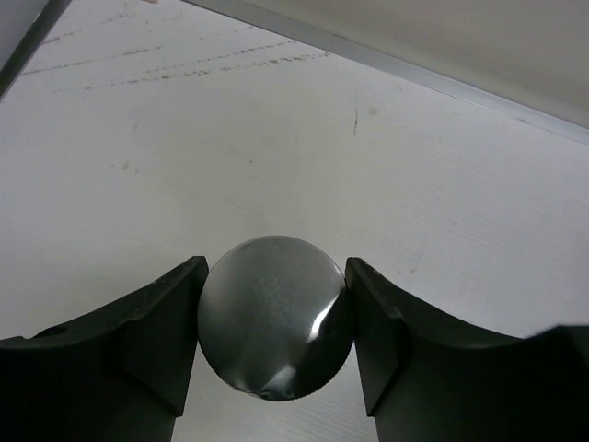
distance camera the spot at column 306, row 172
30.4 centimeters
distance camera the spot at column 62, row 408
5.9 centimeters
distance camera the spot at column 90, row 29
32.7 centimeters
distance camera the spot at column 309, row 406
25.7 centimeters
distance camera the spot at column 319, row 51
33.7 centimeters
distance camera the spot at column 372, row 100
32.7 centimeters
